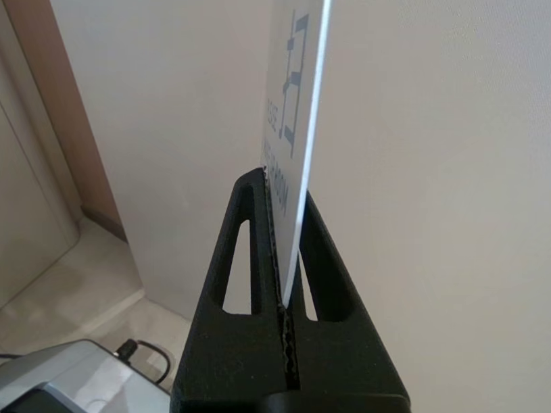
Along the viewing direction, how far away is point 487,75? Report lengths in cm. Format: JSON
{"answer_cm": 34.7}

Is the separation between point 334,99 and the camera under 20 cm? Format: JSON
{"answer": false}

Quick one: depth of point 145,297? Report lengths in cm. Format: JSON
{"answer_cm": 97.3}

